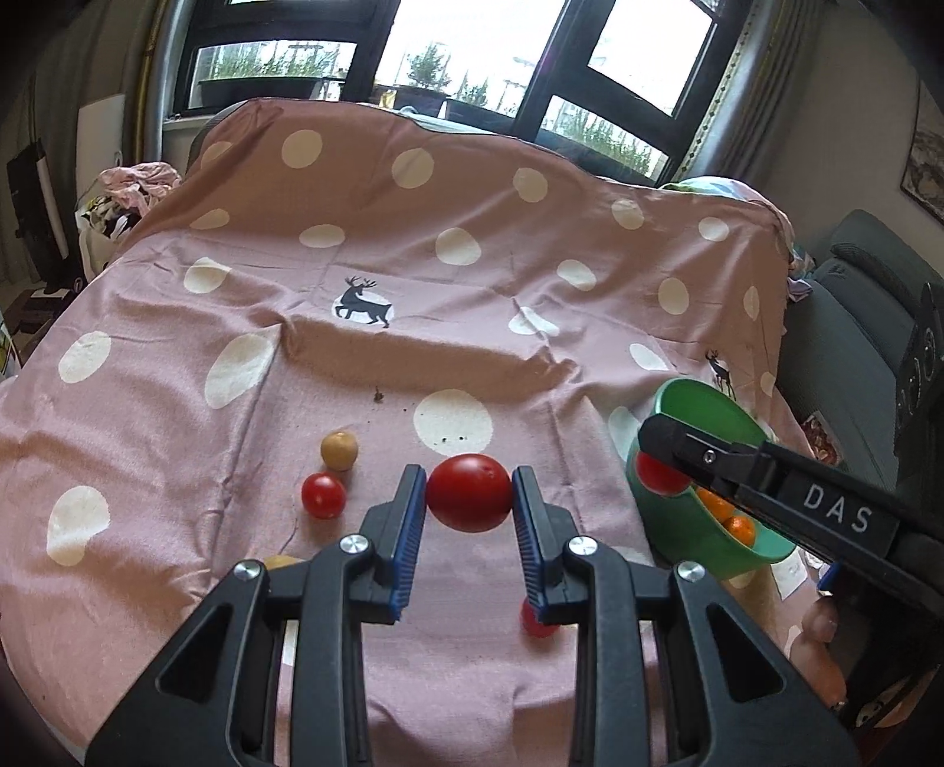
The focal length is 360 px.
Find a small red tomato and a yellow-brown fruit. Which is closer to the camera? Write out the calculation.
Small red tomato: at (323, 495), depth: about 19.9 cm
Yellow-brown fruit: at (339, 449), depth: about 22.8 cm
Comparison: 19.9 < 22.8
Closer to the camera: small red tomato
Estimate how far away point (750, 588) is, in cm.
24.3
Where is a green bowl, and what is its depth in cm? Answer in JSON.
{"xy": [701, 406], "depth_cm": 33.9}
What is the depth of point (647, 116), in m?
0.980
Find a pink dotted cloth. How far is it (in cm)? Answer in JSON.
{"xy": [294, 366], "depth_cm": 27.9}
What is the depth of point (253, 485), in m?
0.199
